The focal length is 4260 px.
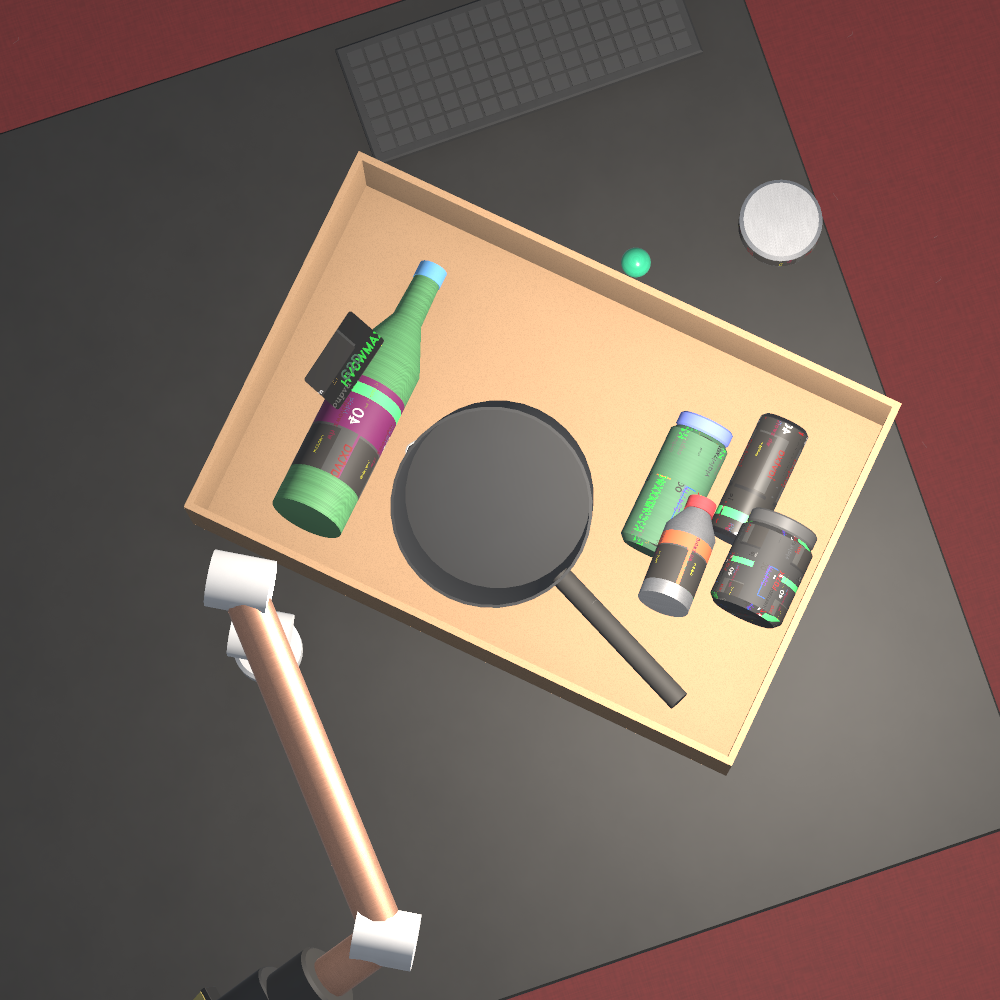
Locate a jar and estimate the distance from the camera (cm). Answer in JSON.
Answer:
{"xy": [676, 478], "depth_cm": 428.6}

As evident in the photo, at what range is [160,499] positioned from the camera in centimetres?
435.4

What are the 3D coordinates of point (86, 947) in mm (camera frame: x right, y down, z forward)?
(-416, 450, 4288)

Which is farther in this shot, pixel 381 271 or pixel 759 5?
pixel 759 5

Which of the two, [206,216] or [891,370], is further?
[891,370]

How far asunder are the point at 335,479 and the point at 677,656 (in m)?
0.397

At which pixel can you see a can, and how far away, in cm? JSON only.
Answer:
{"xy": [780, 222], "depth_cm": 435.5}

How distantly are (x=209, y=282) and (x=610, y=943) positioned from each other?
2.597 ft

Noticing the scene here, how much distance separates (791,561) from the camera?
4.226 metres

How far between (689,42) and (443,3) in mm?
259

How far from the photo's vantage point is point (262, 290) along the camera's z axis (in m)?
4.384

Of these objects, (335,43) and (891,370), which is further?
(891,370)

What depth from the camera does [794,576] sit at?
423.2cm

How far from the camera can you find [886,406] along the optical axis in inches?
167.39

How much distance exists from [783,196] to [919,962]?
3.747ft

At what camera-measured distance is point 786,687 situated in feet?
14.177

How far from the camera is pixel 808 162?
5.221 metres

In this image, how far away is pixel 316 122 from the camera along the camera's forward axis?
4410mm

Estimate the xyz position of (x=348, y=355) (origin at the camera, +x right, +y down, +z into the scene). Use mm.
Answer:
(-151, -144, 4262)
